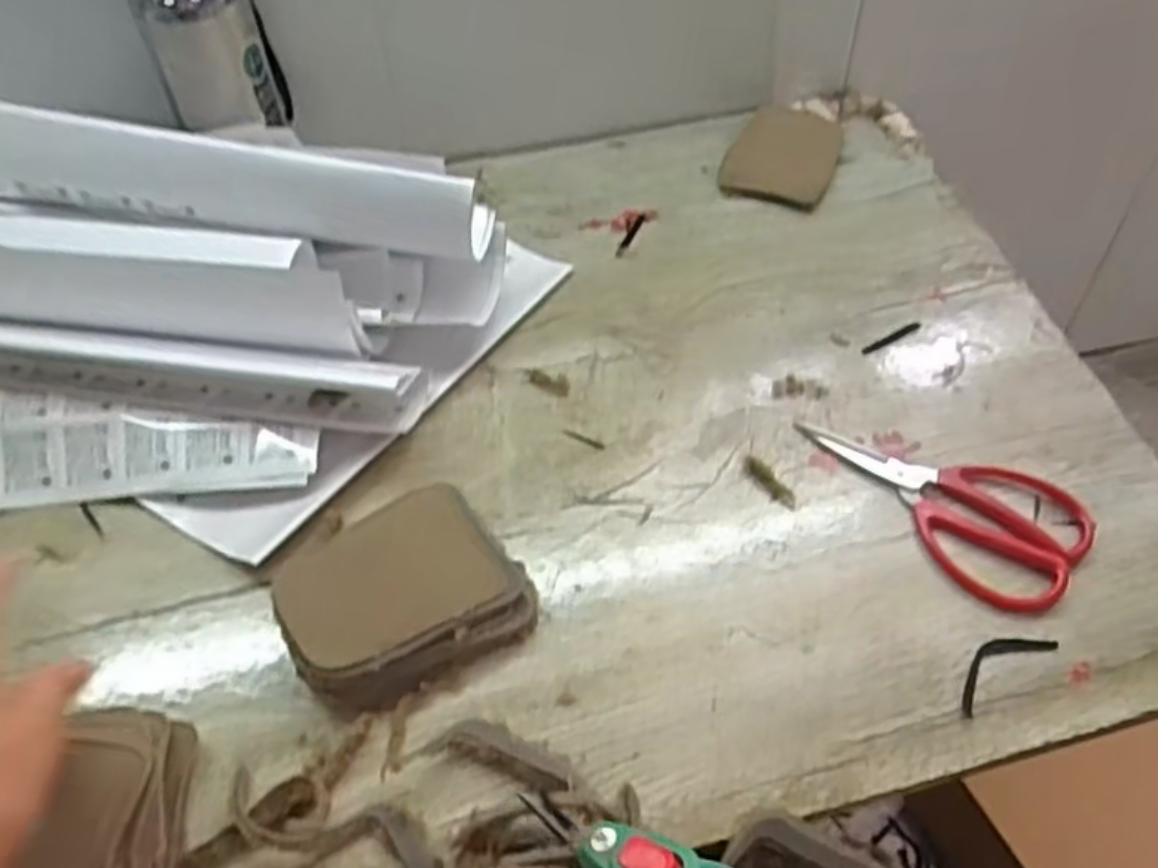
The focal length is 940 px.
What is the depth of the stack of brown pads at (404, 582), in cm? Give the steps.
Opposite edges: (299, 677), (523, 566)
Actual size across the view ~ 14.2 cm
Apparent size = sqrt((523 - 299)**2 + (677 - 566)**2) = 250 px
Depth = focal length * actual size / apparent size = 940 * 14.2 / 250 = 53.4 cm
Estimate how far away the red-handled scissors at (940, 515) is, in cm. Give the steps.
Opposite edges: (794, 424), (1069, 581)
Actual size across the view ~ 20.1 cm
Apparent size = sqrt((1069 - 794)**2 + (581 - 424)**2) = 317 px
Depth = focal length * actual size / apparent size = 940 * 20.1 / 317 = 59.6 cm
